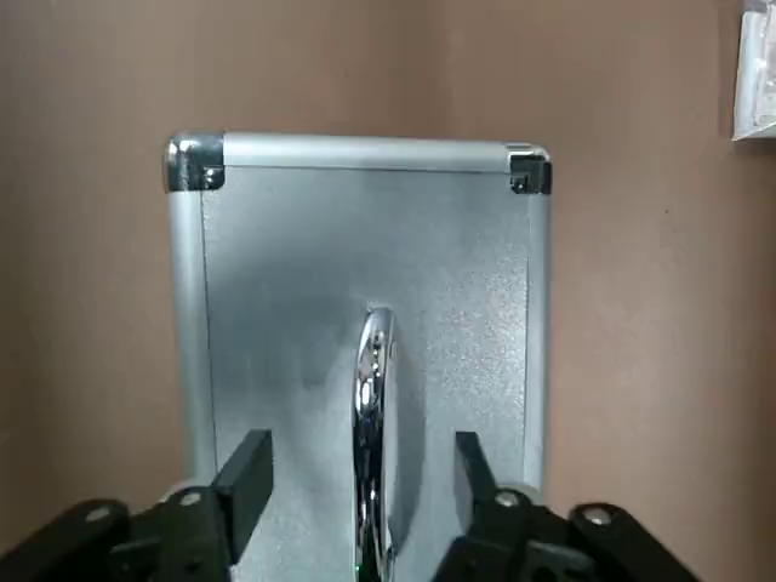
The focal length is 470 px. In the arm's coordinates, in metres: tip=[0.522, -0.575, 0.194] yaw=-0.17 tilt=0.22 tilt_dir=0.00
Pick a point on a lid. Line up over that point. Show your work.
Lid: at (292, 279)
Where the gripper would land: (364, 449)
Offset right in the picture ≈ -0.022 m
Offset up in the picture ≈ 0.055 m
Picture right, in the arm's axes = (cos(yaw), sin(yaw)) = (cos(-0.17), sin(-0.17)) = (0.986, -0.169)
Picture up, in the arm's axes = (-sin(yaw), cos(yaw)) = (0.169, 0.986)
Move = offset right × picture right + offset up × picture up = -0.022 × (0.986, -0.169) + 0.055 × (0.169, 0.986) = (-0.012, 0.058) m
Target = tip + move = (0.522, -0.575) + (-0.012, 0.058) = (0.510, -0.517) m
Distance to move = √((-0.012)² + 0.058²) = 0.059 m
Already lined up (within 0.02 m)? 0.059 ≥ 0.02, so no
